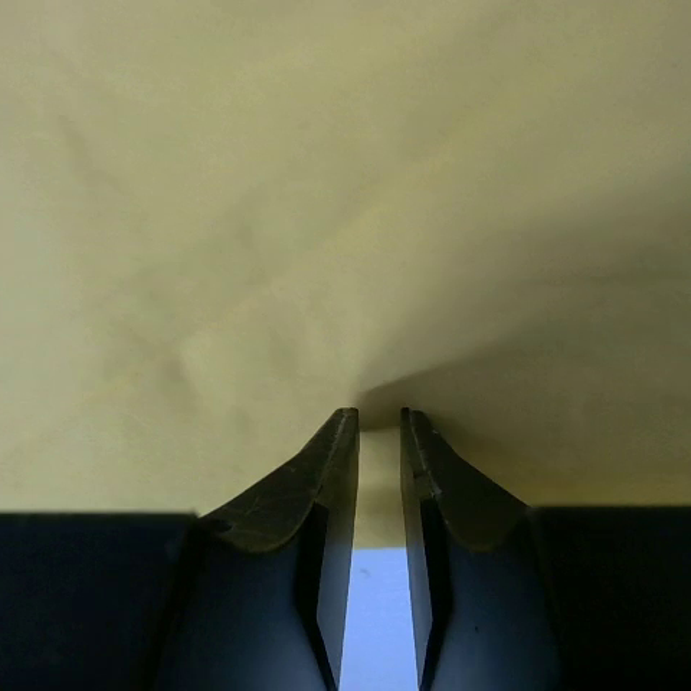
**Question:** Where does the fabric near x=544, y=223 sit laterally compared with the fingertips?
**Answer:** 3.7 cm right

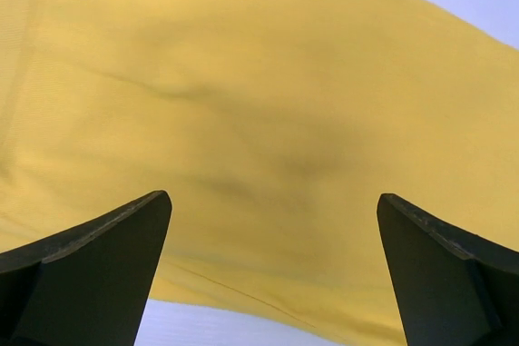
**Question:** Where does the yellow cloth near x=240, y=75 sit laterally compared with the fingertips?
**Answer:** 2.8 cm left

